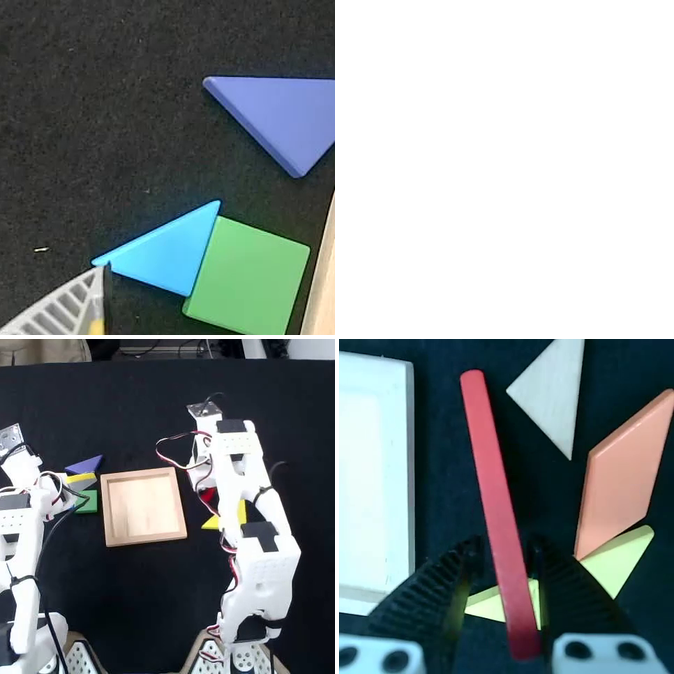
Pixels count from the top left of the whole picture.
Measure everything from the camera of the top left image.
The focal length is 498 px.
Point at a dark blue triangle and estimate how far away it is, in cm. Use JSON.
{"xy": [296, 119], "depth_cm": 17.0}
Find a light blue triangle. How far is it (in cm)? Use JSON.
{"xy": [166, 254], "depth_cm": 16.1}
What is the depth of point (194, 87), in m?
0.173
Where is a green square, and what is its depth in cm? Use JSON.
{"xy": [247, 278], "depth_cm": 16.5}
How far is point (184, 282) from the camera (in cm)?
16.2
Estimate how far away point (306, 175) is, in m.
0.178
